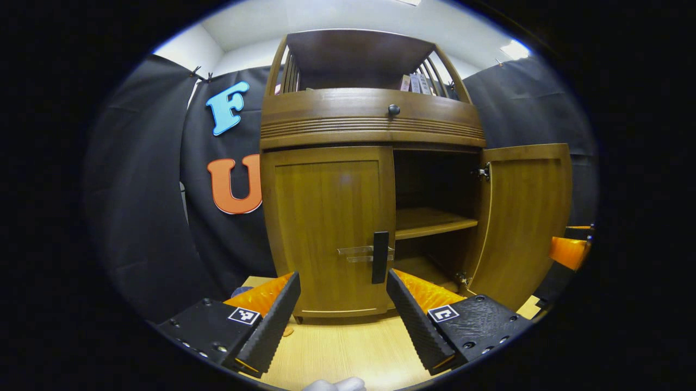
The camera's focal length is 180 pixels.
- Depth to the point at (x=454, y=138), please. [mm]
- 314 millimetres
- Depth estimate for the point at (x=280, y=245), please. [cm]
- 33.1 centimetres
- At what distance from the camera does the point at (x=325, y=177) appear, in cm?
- 31.6 centimetres
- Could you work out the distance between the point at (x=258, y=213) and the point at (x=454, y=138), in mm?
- 751 millimetres
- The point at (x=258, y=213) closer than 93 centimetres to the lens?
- yes
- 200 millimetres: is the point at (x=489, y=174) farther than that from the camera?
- yes
